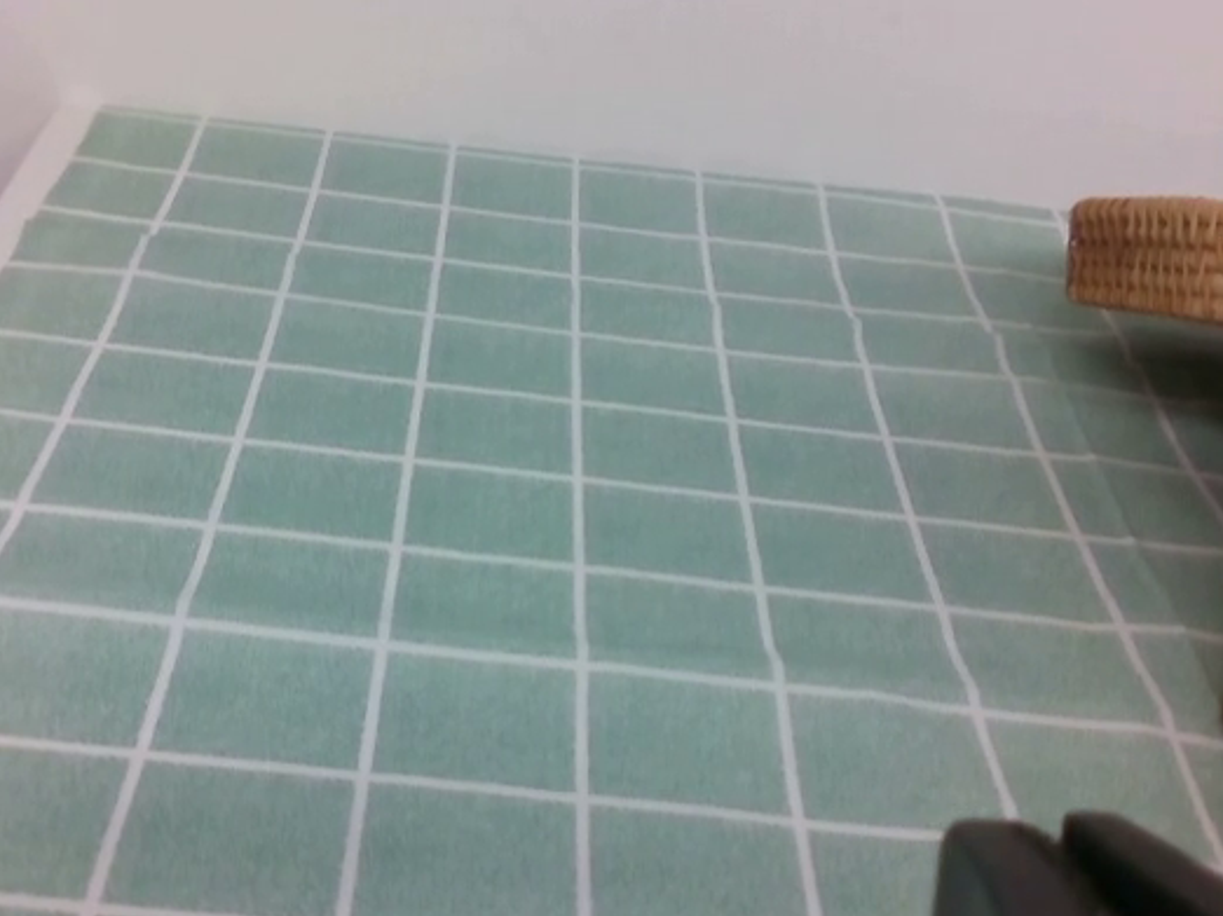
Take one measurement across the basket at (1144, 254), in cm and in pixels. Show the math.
Real span ≈ 3.7 cm
Edges: (1157, 312), (1165, 197)
Span in the image = √((1165 − 1157)² + (312 − 197)²) = 115 px
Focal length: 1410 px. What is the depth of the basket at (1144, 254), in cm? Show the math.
Distance = focal length × real span / span in the image = 1410 × 3.7 / 115 = 45.4 cm
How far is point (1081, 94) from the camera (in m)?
0.581
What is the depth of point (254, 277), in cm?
48.3
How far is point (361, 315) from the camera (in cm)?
47.1
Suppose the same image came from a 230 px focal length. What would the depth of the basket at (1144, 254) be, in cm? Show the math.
Distance = focal length × real span / span in the image = 230 × 3.7 / 115 = 7.4 cm
